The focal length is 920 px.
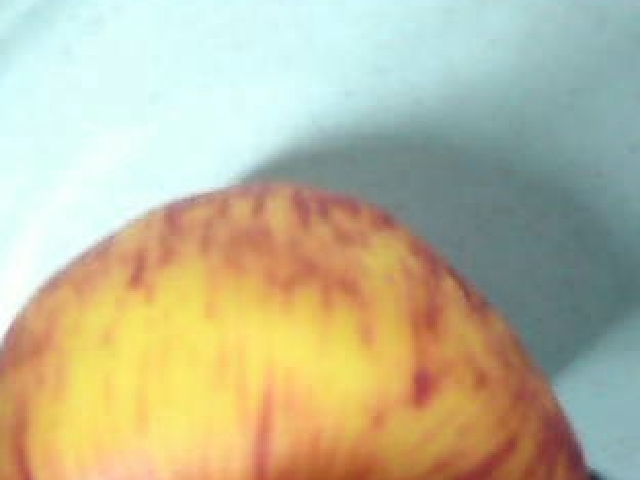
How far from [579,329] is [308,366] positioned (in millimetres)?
72

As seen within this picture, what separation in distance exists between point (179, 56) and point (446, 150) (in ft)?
0.13

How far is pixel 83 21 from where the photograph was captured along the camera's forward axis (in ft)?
0.42

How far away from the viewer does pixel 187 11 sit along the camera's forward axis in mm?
128

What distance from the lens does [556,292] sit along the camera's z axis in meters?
0.13

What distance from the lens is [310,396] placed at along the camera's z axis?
72 mm

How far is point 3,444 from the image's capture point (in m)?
0.08

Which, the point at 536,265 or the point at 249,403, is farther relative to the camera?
the point at 536,265

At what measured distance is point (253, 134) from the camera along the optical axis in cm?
13.3

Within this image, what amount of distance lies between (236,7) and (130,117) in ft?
0.07

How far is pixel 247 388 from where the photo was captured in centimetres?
7.2

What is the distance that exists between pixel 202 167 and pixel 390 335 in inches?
2.55

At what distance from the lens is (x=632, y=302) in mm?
134

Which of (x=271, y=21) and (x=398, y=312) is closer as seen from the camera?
(x=398, y=312)

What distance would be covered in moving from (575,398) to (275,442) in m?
0.08

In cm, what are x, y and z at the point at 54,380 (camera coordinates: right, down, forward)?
(-2.2, 1.2, 7.5)

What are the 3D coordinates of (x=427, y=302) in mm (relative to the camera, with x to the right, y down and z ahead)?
(9, 5, 81)

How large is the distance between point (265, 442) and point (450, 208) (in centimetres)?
6.9

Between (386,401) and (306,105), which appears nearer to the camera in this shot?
(386,401)

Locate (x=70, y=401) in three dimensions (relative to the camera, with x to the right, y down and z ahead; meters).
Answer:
(-0.020, 0.013, 0.074)

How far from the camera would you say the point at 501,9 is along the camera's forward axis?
0.12m
